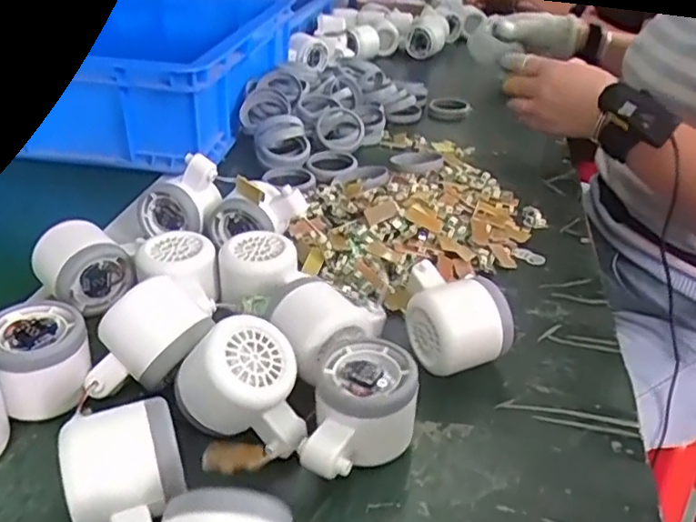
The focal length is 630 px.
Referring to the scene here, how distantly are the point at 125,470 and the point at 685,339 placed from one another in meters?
0.634

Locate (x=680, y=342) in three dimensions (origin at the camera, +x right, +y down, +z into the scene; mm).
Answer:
(373, 91, 711)

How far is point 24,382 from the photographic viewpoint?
370 mm

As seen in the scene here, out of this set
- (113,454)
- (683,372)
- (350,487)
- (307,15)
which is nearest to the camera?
(113,454)

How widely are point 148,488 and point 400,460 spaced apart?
144 millimetres

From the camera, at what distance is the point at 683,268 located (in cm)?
70.3

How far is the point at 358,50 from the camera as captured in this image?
41.60 inches

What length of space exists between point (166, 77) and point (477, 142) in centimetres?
44.7

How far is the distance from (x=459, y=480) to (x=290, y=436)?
3.96 inches

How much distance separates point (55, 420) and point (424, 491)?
0.227 metres

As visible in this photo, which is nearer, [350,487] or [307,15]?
[350,487]

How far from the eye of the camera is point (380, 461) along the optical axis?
36.9 cm

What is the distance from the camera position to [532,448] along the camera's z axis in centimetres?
38.7

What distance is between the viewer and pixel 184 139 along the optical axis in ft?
2.163

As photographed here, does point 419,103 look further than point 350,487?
Yes

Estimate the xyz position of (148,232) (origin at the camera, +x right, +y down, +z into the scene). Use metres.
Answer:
(-0.175, -0.025, 0.556)

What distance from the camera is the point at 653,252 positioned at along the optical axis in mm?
731

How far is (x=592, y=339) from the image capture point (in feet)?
1.553

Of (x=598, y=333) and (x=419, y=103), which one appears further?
(x=419, y=103)

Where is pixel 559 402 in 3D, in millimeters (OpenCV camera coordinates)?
(139, 92, 415)

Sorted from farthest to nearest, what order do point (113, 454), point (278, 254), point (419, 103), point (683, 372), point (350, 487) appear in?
1. point (419, 103)
2. point (683, 372)
3. point (278, 254)
4. point (350, 487)
5. point (113, 454)

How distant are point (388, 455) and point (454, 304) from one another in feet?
0.345

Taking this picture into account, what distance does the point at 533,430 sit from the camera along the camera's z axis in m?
0.401
